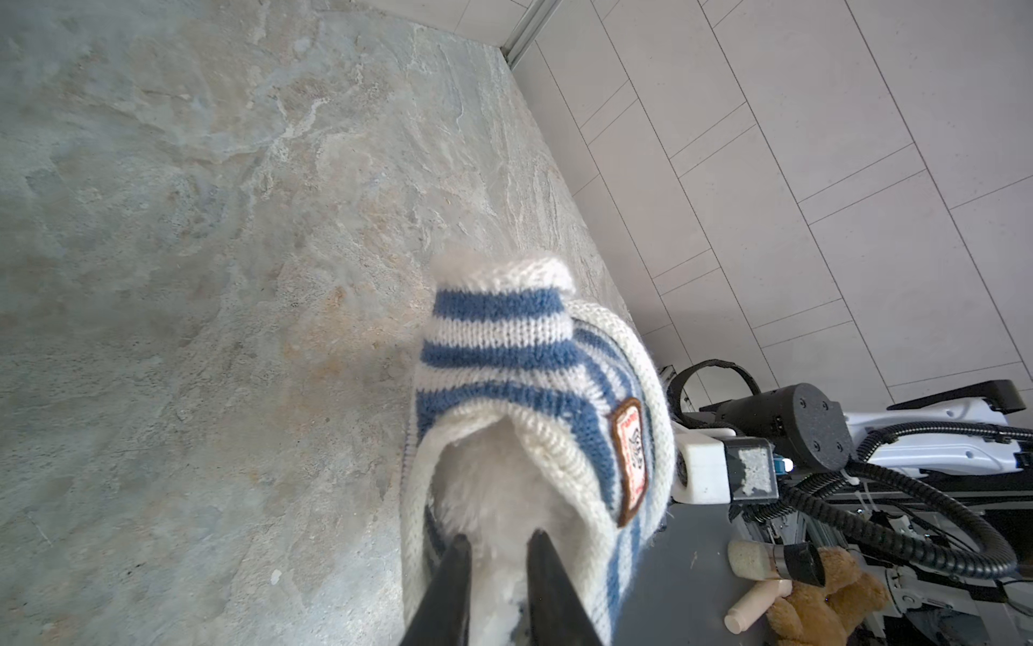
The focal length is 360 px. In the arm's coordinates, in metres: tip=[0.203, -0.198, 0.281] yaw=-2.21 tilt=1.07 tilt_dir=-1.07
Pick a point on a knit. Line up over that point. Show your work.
Knit: pixel (532, 357)
Going straight down, the gripper lands at: (287, 545)
Offset right in the picture ≈ 0.000 m
Offset up in the picture ≈ 0.046 m
Picture right, in the arm's axes = (cos(yaw), sin(yaw)) = (cos(-2.21), sin(-2.21)) = (-0.597, -0.803)
Picture up, in the arm's axes = (-sin(yaw), cos(yaw)) = (0.803, -0.597)
Move = offset right × picture right + offset up × picture up = 0.000 × (-0.597, -0.803) + 0.046 × (0.803, -0.597) = (0.037, -0.027) m
Goal = tip + move = (0.203, -0.198) + (0.037, -0.027) = (0.240, -0.225) m
Distance to move = √(0.037² + (-0.027)²) = 0.046 m
Lined up to begin with (within 0.02 m)? 0.046 ≥ 0.02, so no
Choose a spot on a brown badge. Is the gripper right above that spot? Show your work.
Brown badge: pixel (625, 420)
Going straight down, the gripper lands at: (287, 545)
Offset right in the picture ≈ 0.034 m
Offset up in the picture ≈ 0.033 m
Picture right, in the arm's axes = (cos(yaw), sin(yaw)) = (cos(-2.21), sin(-2.21)) = (-0.597, -0.803)
Picture up, in the arm's axes = (-sin(yaw), cos(yaw)) = (0.803, -0.597)
Move = offset right × picture right + offset up × picture up = 0.034 × (-0.597, -0.803) + 0.033 × (0.803, -0.597) = (0.006, -0.047) m
Goal = tip + move = (0.203, -0.198) + (0.006, -0.047) = (0.209, -0.245) m
Distance to move = √(0.006² + (-0.047)²) = 0.047 m
Lined up (within 0.02 m)? 0.047 ≥ 0.02, so no
